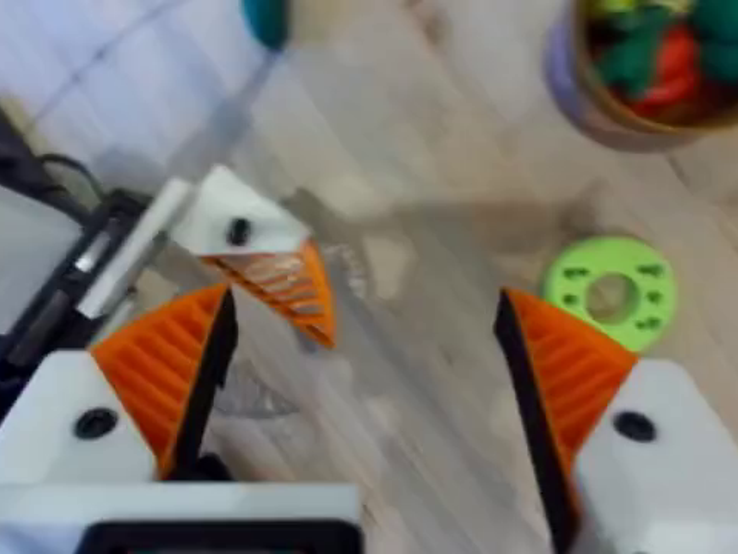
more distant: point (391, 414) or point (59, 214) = point (391, 414)
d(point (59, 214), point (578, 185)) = 334 millimetres
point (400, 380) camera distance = 437 millimetres
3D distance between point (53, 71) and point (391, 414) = 371 millimetres
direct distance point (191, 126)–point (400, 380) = 251 millimetres
